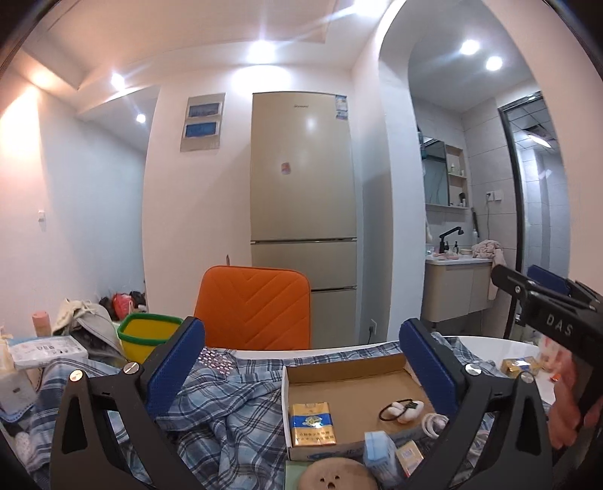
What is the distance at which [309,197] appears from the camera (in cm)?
109.6

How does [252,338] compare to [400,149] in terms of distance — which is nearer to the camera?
[252,338]

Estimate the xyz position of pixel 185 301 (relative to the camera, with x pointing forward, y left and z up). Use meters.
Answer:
(1.558, 0.858, -0.372)

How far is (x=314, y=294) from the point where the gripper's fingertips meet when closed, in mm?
1018

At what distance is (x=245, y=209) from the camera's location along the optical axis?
5.115ft

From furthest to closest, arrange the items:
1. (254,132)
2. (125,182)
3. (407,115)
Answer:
(125,182)
(407,115)
(254,132)

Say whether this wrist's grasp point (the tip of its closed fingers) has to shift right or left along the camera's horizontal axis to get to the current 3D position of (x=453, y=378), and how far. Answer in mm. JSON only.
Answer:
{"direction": "right", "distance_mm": 53}

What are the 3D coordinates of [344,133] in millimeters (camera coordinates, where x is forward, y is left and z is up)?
(1095, -234, 624)

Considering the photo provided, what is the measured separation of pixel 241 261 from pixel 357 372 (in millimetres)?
1324

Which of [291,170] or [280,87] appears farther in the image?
[280,87]

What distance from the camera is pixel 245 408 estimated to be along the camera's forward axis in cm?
29.5

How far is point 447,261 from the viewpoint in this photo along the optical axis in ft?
4.169

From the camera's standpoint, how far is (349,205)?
112.3 centimetres

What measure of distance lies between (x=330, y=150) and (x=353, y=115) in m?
0.812

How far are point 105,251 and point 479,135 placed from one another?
14.576 ft

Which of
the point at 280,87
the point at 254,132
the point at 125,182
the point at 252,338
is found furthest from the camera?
the point at 125,182

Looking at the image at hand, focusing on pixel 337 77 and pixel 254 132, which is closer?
pixel 254 132

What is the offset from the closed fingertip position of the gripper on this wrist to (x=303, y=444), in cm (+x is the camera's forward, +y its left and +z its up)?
(7.4, -0.4, -19.4)

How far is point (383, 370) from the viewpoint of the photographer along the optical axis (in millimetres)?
375

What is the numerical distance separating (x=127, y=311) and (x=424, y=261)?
2925 millimetres

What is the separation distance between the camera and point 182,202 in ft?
4.929

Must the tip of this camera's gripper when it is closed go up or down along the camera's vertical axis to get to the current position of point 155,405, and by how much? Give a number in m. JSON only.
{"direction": "down", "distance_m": 0.020}

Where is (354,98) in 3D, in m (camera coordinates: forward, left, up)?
(1.579, -0.449, 1.263)

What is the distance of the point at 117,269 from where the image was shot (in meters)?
2.422

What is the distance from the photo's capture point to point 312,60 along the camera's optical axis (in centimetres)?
145.7

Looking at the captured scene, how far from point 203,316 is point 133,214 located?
3.101 metres

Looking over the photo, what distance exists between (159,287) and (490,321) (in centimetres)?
281.2
